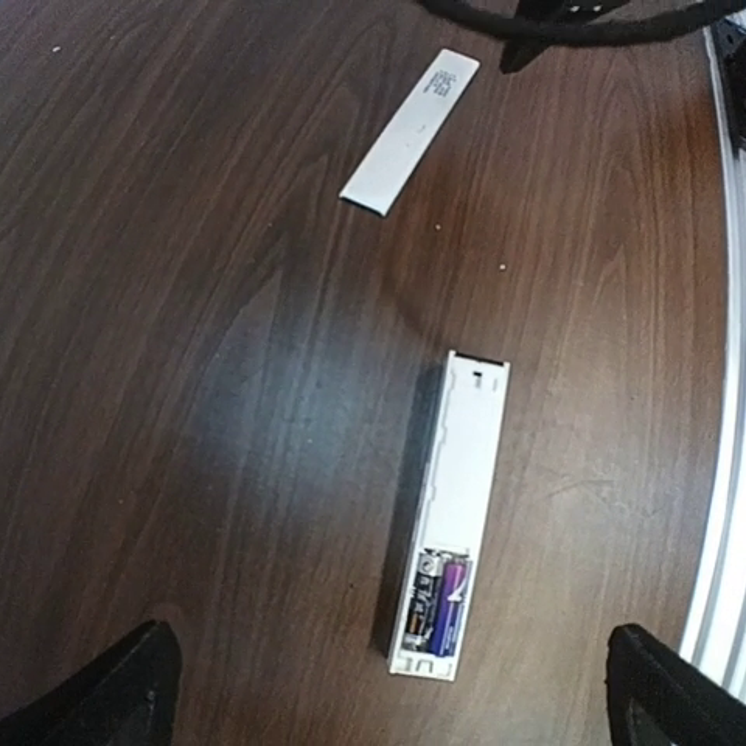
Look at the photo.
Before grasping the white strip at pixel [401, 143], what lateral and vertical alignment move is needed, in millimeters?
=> 5 millimetres right / 101 millimetres up
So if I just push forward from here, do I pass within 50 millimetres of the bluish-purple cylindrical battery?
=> no
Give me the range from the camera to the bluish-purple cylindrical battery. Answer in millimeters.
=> 213 millimetres
